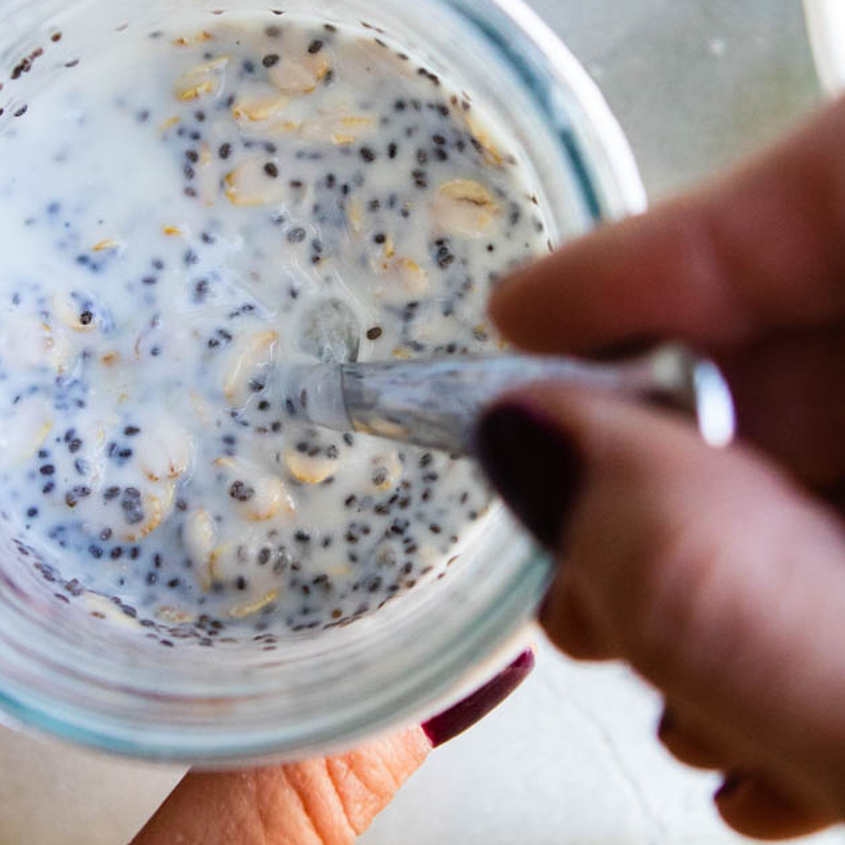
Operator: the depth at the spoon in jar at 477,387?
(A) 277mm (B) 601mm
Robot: A
